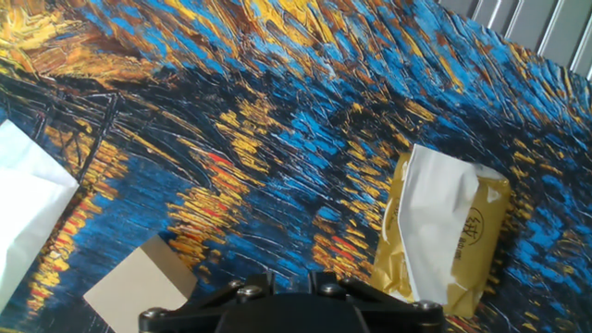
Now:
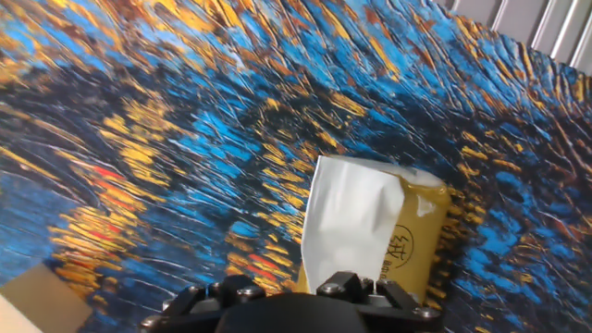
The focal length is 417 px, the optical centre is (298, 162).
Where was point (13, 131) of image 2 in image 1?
[143, 120]
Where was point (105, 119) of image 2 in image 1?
[221, 114]
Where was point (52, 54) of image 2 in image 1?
[180, 57]
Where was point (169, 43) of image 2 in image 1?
[276, 54]
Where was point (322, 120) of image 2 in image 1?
[397, 123]
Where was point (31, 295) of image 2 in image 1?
[158, 257]
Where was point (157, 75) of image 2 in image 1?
[265, 79]
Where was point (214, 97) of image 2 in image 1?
[309, 100]
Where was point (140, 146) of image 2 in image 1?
[247, 138]
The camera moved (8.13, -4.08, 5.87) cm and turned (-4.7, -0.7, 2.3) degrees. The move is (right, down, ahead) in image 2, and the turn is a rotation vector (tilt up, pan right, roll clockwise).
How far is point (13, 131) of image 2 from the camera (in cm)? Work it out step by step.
In image 1: (143, 120)
Lens distortion: small
Corrected for the turn = (143, 120) rotated by (4.7, 0.7, -2.3) degrees = (145, 92)
Disparity in x = 145 - 13 = 132 px
Pixels from centre = 145 - 298 = -153 px
Depth = (focal length · move right - pixels from centre · move ahead) / disparity = (417 · 8.13 - (-153) · 5.87) / 132 = (3390.21 - (-898.11)) / 132 = 4288.32 / 132 = 32.5 cm
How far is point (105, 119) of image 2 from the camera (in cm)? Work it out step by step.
In image 1: (221, 114)
Lens distortion: small
Corrected for the turn = (221, 114) rotated by (4.7, 0.7, -2.3) degrees = (223, 82)
Disparity in x = 223 - 105 = 118 px
Pixels from centre = 223 - 298 = -75 px
Depth = (focal length · move right - pixels from centre · move ahead) / disparity = (417 · 8.13 - (-75) · 5.87) / 118 = (3390.21 - (-440.25)) / 118 = 3830.46 / 118 = 32.5 cm
